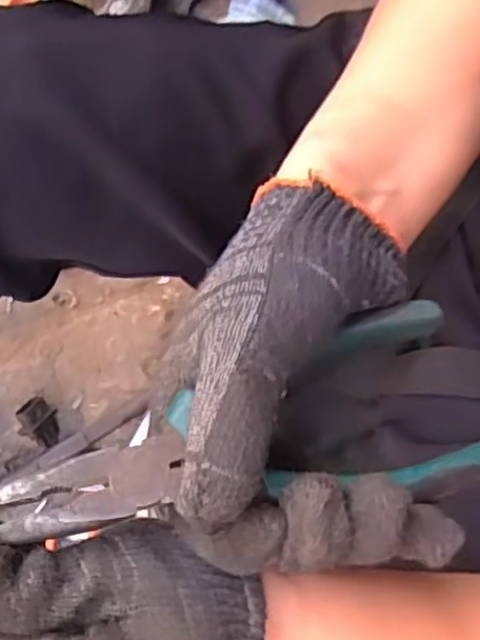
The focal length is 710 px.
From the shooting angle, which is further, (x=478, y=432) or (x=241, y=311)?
(x=478, y=432)

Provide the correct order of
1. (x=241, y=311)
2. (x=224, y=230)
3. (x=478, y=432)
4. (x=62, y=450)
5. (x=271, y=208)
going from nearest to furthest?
1. (x=241, y=311)
2. (x=271, y=208)
3. (x=224, y=230)
4. (x=478, y=432)
5. (x=62, y=450)

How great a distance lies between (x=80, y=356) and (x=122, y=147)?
0.47 m

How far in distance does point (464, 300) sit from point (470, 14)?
18.8 centimetres

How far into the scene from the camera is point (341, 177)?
27.0 cm

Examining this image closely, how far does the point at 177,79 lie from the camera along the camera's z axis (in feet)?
1.24

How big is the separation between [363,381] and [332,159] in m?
0.08

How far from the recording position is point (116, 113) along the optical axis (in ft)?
1.16

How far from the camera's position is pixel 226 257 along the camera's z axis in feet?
0.83

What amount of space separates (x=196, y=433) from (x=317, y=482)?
0.04m

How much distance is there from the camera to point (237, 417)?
21.2 centimetres

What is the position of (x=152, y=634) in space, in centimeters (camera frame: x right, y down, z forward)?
(-2.7, 9.7, 21.2)

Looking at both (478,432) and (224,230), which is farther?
(478,432)

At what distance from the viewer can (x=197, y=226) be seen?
1.296ft

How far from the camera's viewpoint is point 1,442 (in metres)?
0.75

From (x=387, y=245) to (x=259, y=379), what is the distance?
8.6cm

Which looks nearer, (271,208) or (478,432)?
(271,208)

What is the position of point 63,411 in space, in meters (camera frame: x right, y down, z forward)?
(-0.196, 0.103, 0.769)

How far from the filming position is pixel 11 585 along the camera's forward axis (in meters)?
0.20

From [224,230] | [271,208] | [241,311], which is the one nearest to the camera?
[241,311]

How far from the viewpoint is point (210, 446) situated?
0.687 feet

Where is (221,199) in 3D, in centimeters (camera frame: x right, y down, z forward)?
(-1.2, -6.3, 39.7)

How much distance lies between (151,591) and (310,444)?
0.08 metres
